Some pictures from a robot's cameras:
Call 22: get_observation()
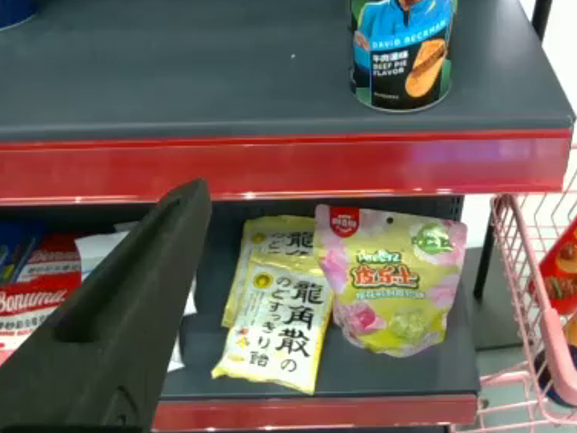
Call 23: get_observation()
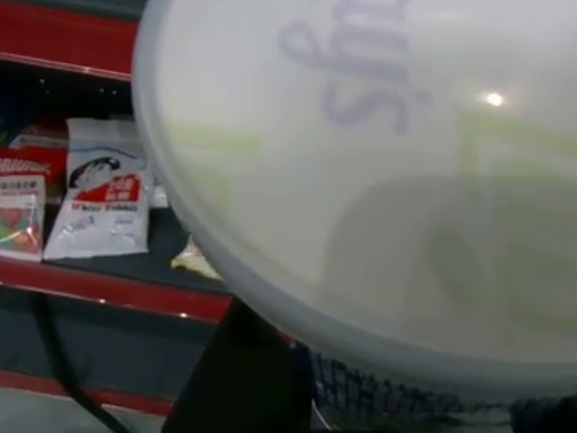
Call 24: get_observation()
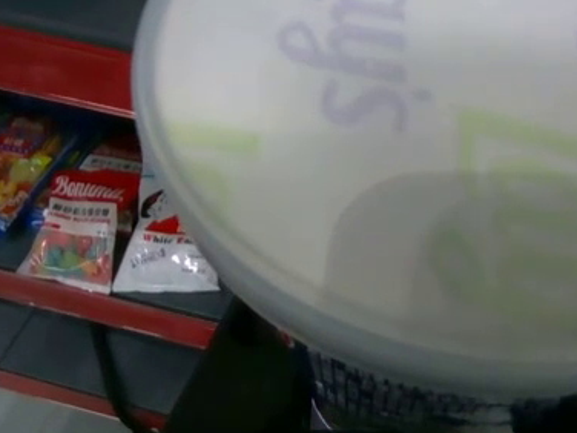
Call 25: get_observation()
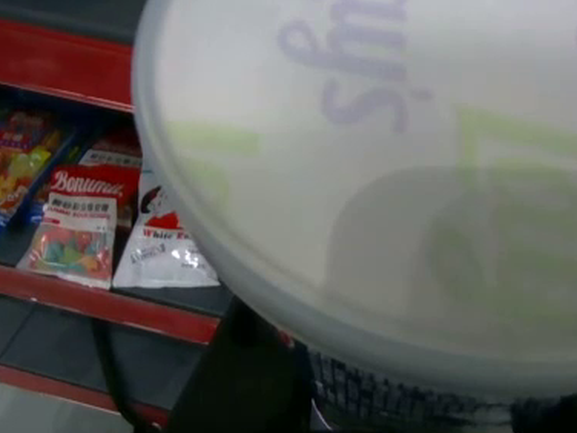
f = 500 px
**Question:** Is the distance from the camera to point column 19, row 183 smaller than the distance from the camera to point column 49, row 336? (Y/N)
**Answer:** Y

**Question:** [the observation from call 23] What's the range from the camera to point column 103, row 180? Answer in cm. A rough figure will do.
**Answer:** 75 cm

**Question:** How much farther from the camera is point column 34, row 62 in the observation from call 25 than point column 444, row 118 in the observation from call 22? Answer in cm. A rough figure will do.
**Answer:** 5 cm

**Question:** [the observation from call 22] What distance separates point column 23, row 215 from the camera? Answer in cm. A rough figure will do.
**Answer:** 85 cm

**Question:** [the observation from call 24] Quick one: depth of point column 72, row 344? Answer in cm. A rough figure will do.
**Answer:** 108 cm

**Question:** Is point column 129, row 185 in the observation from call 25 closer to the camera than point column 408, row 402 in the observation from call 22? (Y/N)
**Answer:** N

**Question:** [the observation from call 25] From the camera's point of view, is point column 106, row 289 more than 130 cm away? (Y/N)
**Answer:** N

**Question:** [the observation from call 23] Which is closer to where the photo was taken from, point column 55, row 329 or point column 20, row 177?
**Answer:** point column 20, row 177

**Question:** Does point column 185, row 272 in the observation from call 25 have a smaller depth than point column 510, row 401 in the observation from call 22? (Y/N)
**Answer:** Y

